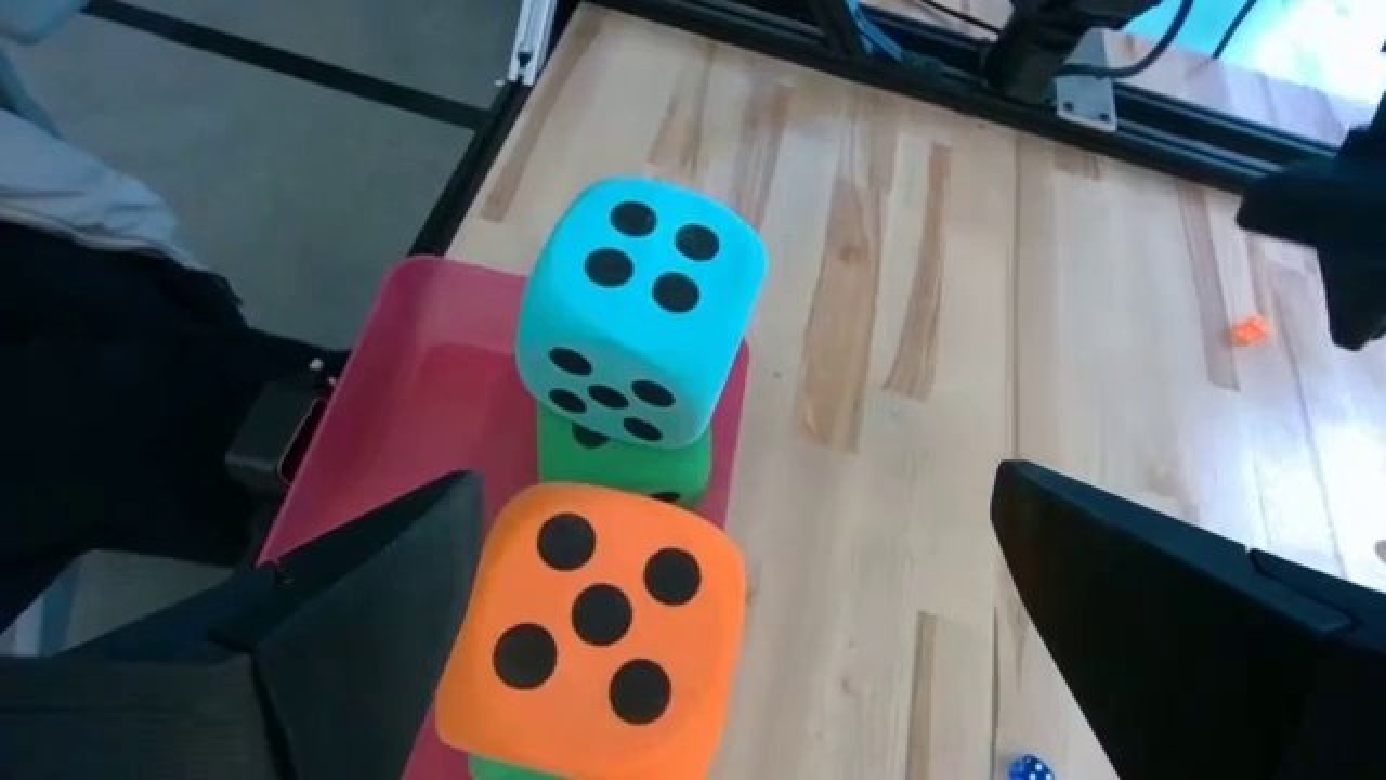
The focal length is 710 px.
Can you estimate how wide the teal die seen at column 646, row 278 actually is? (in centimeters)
Roughly 7.7 cm.
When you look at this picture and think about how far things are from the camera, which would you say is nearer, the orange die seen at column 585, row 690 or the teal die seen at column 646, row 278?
The orange die, by the look of it.
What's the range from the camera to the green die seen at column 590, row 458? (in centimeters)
Looks like 30.5 cm.
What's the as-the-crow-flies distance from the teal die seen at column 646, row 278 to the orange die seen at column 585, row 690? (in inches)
approx 5.4 in
